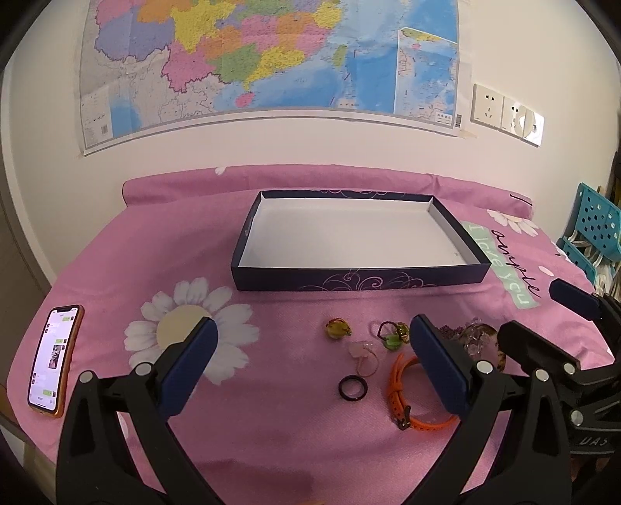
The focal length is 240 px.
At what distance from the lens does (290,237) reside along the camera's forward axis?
0.311 meters

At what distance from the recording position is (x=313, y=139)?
0.416 meters

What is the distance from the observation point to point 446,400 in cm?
6.5

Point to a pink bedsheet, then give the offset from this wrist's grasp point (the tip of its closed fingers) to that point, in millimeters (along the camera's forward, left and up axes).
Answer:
(163, 256), offset (144, 199, 26)

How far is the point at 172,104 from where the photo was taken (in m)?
0.356

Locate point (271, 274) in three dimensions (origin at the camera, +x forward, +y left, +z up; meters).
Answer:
(0.225, 0.039, -0.023)

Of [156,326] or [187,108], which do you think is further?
[187,108]

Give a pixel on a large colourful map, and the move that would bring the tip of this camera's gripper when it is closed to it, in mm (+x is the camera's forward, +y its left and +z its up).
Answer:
(268, 66), offset (198, 79, 363)

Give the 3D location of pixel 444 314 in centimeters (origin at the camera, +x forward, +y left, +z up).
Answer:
(21.3, -13.6, -6.6)

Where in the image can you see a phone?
[54,359]

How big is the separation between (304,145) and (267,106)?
0.347 ft

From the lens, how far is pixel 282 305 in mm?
225

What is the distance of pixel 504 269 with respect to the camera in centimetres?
26.7

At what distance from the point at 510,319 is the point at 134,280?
17.96 inches

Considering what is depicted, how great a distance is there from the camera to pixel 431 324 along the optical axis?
0.311 feet

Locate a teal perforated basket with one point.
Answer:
[592, 233]

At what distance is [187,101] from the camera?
1.170ft

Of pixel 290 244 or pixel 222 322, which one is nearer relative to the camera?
pixel 222 322

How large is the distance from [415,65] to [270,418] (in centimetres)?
54.4

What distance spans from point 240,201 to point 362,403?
339 millimetres

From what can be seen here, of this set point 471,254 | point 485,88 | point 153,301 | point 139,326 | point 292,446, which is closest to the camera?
point 292,446
